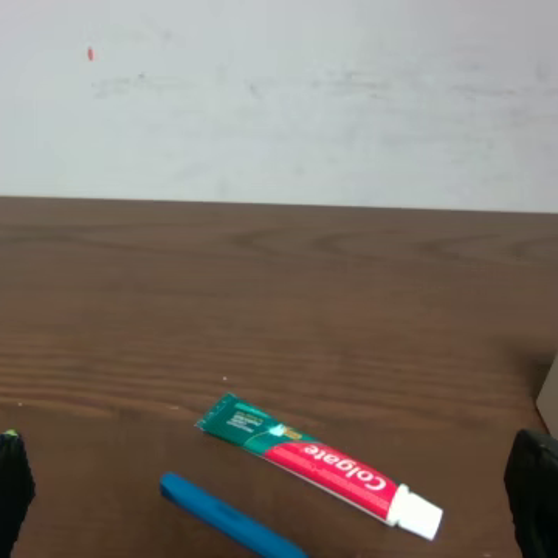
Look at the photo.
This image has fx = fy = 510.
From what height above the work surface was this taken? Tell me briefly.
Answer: It's 24.6 cm up.
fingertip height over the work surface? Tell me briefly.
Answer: The drop is 16.7 cm.
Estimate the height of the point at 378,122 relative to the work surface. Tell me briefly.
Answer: It's 10.3 cm up.
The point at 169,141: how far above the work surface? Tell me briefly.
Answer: It's 7.4 cm up.
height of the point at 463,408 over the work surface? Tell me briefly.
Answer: Its height is 0.0 cm.
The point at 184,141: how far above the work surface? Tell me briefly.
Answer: It's 7.5 cm up.
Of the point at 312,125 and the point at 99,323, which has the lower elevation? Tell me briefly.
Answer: The point at 99,323 is lower.
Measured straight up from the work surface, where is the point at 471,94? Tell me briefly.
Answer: It's 13.6 cm up.
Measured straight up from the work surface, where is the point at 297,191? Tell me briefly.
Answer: It's 1.7 cm up.
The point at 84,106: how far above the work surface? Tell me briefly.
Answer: Its height is 11.1 cm.
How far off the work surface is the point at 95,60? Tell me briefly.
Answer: Its height is 16.0 cm.
